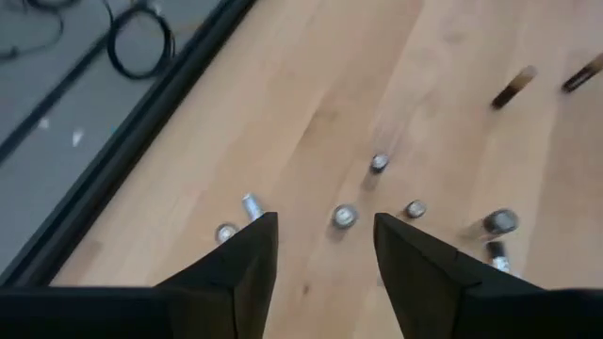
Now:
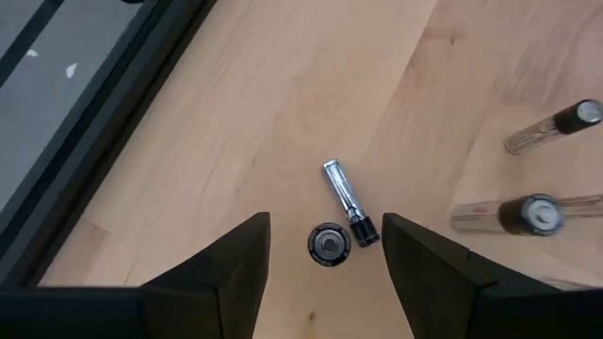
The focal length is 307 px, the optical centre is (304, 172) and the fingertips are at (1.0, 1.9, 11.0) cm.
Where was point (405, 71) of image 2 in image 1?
[303, 135]
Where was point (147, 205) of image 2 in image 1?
[130, 228]
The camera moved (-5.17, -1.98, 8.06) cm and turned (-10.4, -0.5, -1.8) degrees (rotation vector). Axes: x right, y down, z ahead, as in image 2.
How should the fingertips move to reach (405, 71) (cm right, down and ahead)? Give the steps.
In image 1: (303, 135)
Lens distortion: small
Corrected for the turn = (303, 135) rotated by (10.4, 0.5, 1.8) degrees = (308, 77)
Shift in x = 308 - 405 = -97 px
Pixels from centre = 308 - 304 = 4 px
Depth = (focal length * move right - pixels from centre * move ahead) / shift = (307 * (-5.17) - 4 * 8.06) / (-97) = (-1587.19 - 32.24) / (-97) = -1619.43 / (-97) = 16.7 cm
Right of the camera = (x - centre x) * depth / focal length = (405 - 304) * 16.7 / 307 = 5.5 cm
Down from the camera = (y - centre y) * depth / focal length = (71 - 172) * 16.7 / 307 = -5.5 cm
From the fingertips = (right, down, depth) - fingertips = (5.5, -5.5, 16.7) - (1.0, 1.9, 11.0) = (4.5, -7.4, 5.7) cm
Between the fingers? no
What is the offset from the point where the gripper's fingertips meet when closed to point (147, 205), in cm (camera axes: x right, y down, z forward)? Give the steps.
In image 1: (130, 228)
Lens distortion: small
Corrected for the turn = (130, 228) rotated by (10.4, 0.5, 1.8) degrees = (135, 166)
Shift in y = 166 - 205 = -39 px
Pixels from centre = 166 - 172 = -6 px
Depth = (focal length * move down - pixels from centre * move ahead) / shift = (307 * (-1.98) - (-6) * 8.06) / (-39) = (-607.86 - (-48.36)) / (-39) = -559.5 / (-39) = 14.3 cm
Right of the camera = (x - centre x) * depth / focal length = (147 - 304) * 14.3 / 307 = -7.3 cm
Down from the camera = (y - centre y) * depth / focal length = (205 - 172) * 14.3 / 307 = 1.5 cm
From the fingertips = (right, down, depth) - fingertips = (-7.3, 1.5, 14.3) - (1.0, 1.9, 11.0) = (-8.3, -0.4, 3.3) cm
Between the fingers? no
